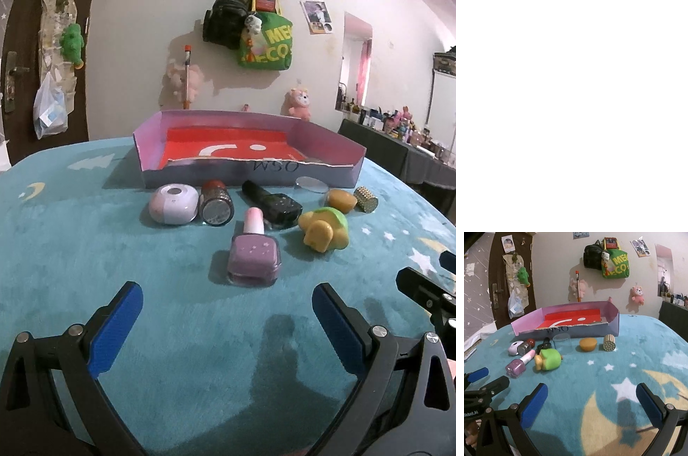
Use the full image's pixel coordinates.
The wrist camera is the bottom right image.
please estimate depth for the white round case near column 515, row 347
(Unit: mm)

216 mm

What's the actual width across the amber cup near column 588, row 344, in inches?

1.4 in

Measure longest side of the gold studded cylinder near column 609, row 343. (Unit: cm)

3.7 cm

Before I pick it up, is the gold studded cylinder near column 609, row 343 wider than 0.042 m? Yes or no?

No

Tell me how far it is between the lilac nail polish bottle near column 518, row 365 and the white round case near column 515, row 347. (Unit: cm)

8.7 cm

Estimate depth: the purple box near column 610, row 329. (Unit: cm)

25.2 cm

